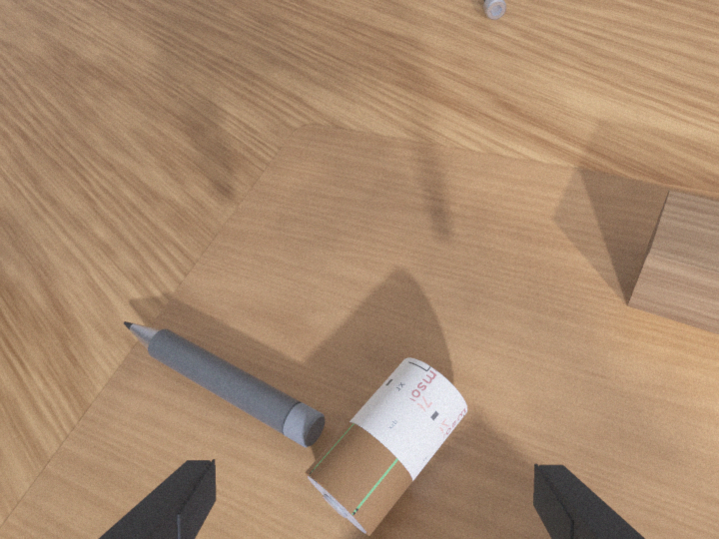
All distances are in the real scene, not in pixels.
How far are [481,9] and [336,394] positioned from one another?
0.332m

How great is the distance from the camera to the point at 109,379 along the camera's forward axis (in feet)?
0.923

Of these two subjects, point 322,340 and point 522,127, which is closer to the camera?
point 322,340

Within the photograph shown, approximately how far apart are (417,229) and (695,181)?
5.89 inches

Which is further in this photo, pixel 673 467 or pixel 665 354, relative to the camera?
pixel 665 354

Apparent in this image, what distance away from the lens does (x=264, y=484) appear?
0.236 metres

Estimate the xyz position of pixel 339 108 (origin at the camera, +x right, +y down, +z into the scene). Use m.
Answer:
(-0.014, -0.111, 0.388)

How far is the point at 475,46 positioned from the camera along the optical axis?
40.7cm

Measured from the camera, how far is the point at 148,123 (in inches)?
16.26

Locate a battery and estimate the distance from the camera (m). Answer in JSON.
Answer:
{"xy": [387, 443], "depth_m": 0.205}

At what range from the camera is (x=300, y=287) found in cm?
29.7

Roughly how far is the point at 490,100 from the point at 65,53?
38.1cm

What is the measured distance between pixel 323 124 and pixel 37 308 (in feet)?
0.683

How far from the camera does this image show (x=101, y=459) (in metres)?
0.255

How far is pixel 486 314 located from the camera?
0.882 ft

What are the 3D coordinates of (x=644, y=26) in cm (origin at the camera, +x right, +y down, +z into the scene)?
(19.8, -16.9, 38.9)

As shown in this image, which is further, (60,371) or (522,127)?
(522,127)

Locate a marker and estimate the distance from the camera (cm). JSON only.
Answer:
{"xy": [233, 384], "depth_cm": 25.0}

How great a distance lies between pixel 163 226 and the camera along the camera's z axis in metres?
0.343
